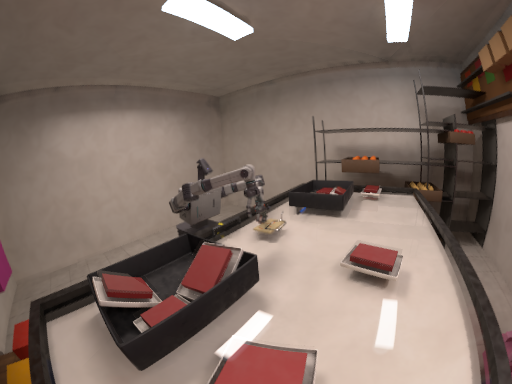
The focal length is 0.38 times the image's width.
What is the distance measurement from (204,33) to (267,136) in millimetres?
2815

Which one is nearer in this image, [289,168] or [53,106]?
[53,106]

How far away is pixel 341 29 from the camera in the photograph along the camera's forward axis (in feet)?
6.002

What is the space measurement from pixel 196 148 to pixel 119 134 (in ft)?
6.438

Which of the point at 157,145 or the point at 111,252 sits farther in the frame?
the point at 157,145

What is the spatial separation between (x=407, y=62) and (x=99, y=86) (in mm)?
5778

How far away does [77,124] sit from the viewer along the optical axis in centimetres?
223.4

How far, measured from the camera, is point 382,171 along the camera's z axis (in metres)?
3.148

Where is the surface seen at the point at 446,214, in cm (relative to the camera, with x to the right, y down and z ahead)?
(289.8, 34.2, 194.2)

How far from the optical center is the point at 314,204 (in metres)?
1.662

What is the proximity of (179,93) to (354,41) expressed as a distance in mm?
3814

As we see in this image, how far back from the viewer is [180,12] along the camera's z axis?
1.242 meters

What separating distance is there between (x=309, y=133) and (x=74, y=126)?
456.8cm

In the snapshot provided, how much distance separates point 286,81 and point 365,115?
6.148ft

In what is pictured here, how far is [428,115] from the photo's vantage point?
235.5cm

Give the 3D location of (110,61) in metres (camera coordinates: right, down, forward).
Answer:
(-2.176, -1.952, 1.868)

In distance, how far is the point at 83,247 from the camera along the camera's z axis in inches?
95.81

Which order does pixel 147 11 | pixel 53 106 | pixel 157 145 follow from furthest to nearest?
pixel 157 145 → pixel 53 106 → pixel 147 11

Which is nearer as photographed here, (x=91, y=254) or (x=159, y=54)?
(x=159, y=54)

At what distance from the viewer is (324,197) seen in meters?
1.595

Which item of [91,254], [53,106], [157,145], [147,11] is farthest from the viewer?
[157,145]

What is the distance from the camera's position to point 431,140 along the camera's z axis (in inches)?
95.82

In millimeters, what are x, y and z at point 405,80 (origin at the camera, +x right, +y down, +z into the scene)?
(2765, -2062, 2433)
